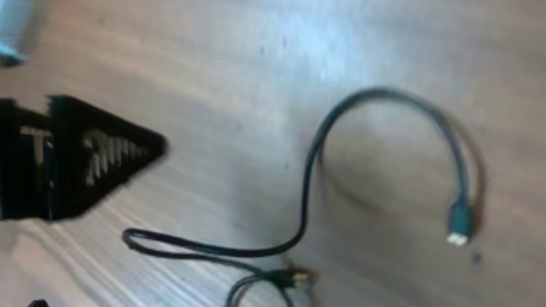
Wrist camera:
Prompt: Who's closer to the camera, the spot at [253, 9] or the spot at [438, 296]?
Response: The spot at [438, 296]

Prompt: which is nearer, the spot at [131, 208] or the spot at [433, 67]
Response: The spot at [433, 67]

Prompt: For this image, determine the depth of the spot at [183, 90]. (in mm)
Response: 539 millimeters

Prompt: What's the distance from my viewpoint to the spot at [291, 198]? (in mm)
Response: 459 millimeters

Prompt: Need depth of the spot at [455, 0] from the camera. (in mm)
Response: 392 millimeters

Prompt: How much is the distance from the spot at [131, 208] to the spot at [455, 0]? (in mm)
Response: 373 millimeters

